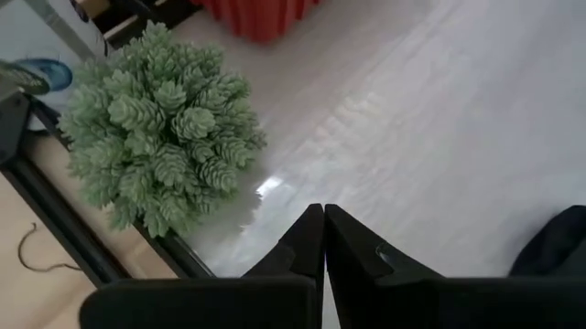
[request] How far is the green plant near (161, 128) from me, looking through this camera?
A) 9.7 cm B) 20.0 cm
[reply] B
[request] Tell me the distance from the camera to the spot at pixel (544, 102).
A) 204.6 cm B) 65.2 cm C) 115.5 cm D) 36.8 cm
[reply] D
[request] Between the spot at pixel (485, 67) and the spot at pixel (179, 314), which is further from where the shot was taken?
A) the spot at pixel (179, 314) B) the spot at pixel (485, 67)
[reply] B
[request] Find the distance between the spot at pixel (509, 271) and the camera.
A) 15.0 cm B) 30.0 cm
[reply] B
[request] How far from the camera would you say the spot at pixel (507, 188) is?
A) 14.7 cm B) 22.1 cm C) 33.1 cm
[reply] C
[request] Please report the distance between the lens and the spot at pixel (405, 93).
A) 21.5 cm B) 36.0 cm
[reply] B
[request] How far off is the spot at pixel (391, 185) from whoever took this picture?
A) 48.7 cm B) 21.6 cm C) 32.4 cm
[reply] C
